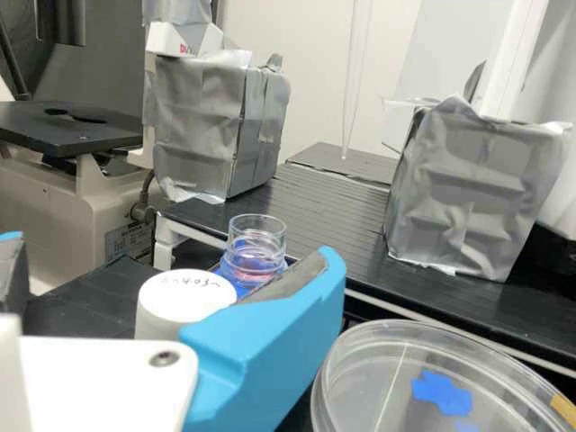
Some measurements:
How far off is point 238,112 from whoever took this picture? Answer: Looks like 32.9 centimetres.
How far off is point 536,405 from whoever took this picture? Answer: Looks like 14.7 centimetres.
How far off is point 70,161 from whoever took this picture? Answer: Looks like 45.2 centimetres.
How far off is point 448,70 from whoever took this picture? Answer: Looks like 42.1 centimetres.
How far off is point 424,148 from whoever took this picture? Answer: Looks like 27.4 centimetres.
